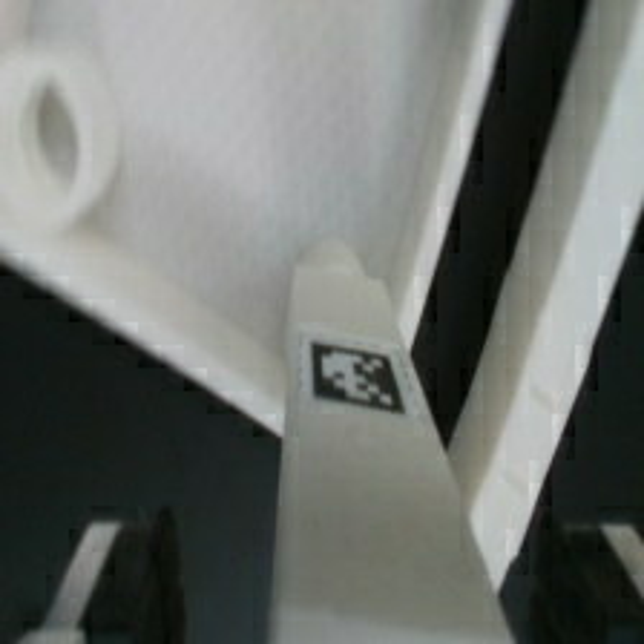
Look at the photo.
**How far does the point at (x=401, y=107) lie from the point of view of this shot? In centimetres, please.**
17.0 centimetres

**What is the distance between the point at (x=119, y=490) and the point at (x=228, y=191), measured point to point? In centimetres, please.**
8.9 centimetres

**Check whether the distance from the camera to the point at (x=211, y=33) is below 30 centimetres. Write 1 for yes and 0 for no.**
1

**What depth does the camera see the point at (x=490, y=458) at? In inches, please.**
6.7 inches

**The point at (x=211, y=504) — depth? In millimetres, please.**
199 millimetres

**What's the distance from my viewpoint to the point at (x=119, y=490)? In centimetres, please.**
19.6 centimetres

